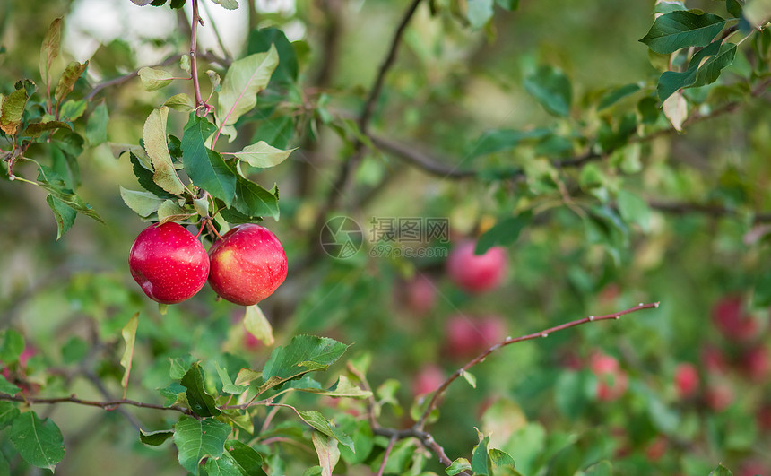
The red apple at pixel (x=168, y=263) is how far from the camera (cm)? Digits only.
69.3

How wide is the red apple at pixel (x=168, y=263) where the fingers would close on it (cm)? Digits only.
6.9

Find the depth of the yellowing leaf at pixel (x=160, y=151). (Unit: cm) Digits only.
67.5

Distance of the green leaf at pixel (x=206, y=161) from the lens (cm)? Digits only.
67.3

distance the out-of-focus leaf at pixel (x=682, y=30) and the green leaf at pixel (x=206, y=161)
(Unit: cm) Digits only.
43.2

